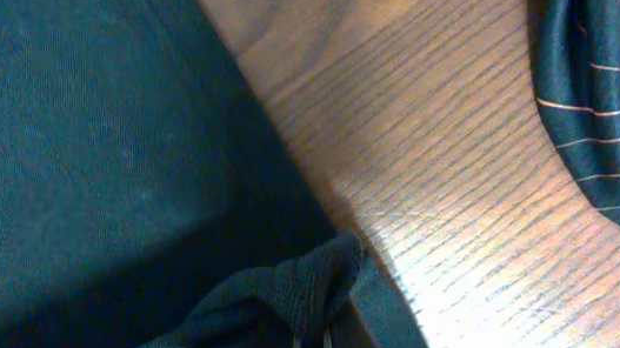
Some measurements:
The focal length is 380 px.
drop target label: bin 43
camera to the point located at (292,292) distance pls
Give it in inches. A rough figure will do. Use a full sentence. -> Seen from the camera, the point located at (292,292) lies at a depth of 3 in.
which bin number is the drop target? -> The drop target is bin 43.
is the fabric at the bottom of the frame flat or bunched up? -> It's bunched up, with a raised fold.
Depth to the point located at (608,74), please. Give it in inches. A rough figure will do. Use a full sentence. -> The z-distance from the camera to the point located at (608,74) is 4 in.
Let me know the depth of the point at (294,22). Give it in inches. A rough figure will do. Tell me briefly. -> The depth of the point at (294,22) is 5 in.
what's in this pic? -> A close-up of dark blue-green fabric on a wood-grain surface, with a dark striped piece of fabric at the top right.
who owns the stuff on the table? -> Can't tell from the photo.
